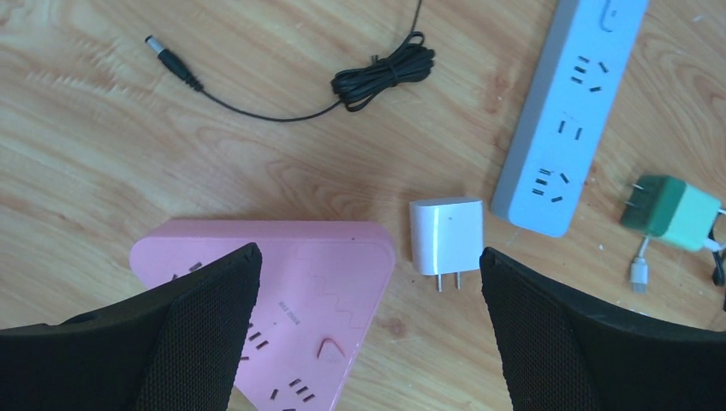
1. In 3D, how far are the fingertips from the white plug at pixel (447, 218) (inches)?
3.2 in
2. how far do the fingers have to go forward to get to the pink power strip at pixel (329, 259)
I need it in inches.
0.7 in
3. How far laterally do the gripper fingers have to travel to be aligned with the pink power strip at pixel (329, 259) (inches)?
left: 0.8 in
